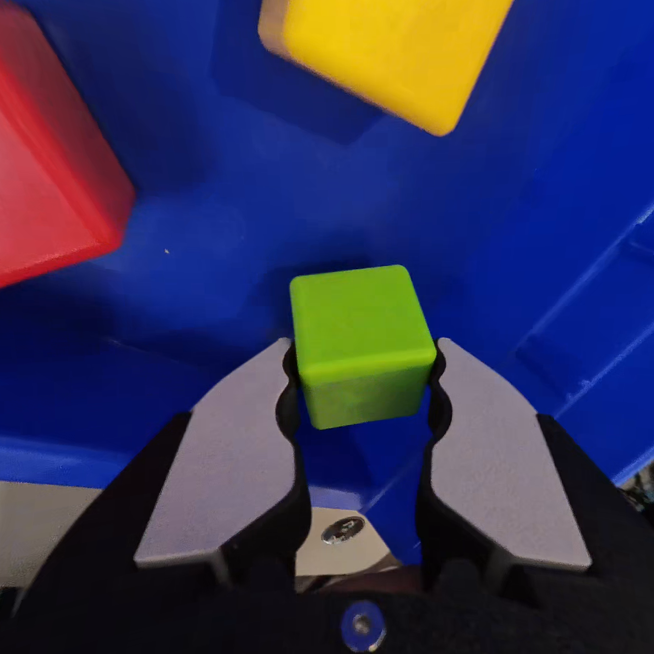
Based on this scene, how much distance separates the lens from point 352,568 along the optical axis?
307 mm

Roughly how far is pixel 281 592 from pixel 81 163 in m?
0.087

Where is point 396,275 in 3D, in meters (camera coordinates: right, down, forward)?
(0.025, -0.017, 0.128)

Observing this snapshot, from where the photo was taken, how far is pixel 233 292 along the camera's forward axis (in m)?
0.144

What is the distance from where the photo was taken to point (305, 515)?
72mm

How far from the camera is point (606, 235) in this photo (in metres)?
0.117

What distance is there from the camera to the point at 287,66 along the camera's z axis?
0.375 feet

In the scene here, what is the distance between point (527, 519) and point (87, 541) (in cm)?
7.7

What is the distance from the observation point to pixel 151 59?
0.107 metres

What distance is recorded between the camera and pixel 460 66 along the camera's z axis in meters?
0.082

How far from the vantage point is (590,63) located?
5.23 inches

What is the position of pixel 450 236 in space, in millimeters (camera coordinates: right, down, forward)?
(53, -37, 153)

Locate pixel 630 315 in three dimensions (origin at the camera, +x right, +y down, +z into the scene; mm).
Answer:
(94, -3, 104)

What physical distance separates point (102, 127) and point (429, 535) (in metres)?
0.127

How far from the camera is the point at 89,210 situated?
0.081m
